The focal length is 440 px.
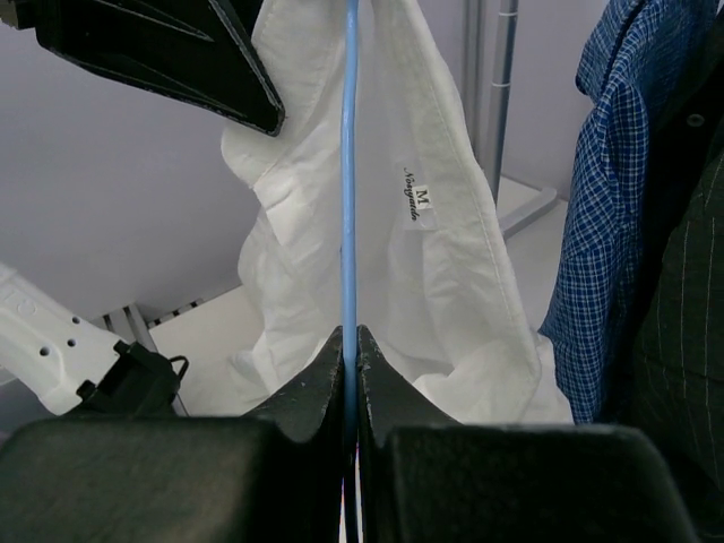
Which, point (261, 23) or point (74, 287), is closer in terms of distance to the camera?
point (261, 23)

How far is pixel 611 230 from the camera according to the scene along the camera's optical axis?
0.910 ft

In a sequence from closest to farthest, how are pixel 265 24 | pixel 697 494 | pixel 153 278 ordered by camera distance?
pixel 265 24 → pixel 697 494 → pixel 153 278

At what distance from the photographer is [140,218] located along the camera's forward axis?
638mm

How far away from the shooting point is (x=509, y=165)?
2.982 feet

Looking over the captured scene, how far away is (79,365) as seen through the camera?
1.173 feet

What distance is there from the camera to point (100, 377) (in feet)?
1.197

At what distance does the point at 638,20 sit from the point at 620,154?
0.080 metres

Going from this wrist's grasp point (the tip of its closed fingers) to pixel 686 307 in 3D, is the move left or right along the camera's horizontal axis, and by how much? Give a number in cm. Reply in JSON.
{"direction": "right", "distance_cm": 19.0}

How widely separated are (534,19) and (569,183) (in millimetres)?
285

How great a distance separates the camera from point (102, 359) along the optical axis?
372 millimetres

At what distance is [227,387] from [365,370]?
48.5cm

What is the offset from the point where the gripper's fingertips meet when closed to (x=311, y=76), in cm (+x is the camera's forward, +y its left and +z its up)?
(0.7, 1.4, 9.1)

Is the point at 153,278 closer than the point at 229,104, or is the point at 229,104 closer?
the point at 229,104

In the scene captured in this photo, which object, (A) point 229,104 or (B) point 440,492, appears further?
(A) point 229,104

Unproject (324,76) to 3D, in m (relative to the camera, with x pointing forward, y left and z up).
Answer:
(0.156, 0.013, 0.070)

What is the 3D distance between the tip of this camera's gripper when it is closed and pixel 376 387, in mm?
56

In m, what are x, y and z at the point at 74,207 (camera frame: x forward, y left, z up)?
(0.582, 0.382, 0.090)

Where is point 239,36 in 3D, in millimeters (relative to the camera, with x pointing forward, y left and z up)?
(150, 42, 82)

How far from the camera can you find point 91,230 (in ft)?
1.991

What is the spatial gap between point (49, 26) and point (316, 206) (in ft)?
0.358

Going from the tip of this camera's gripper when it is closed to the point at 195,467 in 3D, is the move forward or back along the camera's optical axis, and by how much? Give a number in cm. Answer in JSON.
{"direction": "back", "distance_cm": 11.7}

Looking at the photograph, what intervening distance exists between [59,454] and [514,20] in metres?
0.590

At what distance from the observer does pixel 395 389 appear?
0.093m

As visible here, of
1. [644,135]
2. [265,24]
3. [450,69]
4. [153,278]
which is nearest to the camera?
[265,24]

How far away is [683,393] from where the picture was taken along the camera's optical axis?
0.279 m

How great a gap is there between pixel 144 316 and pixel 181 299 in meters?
0.062
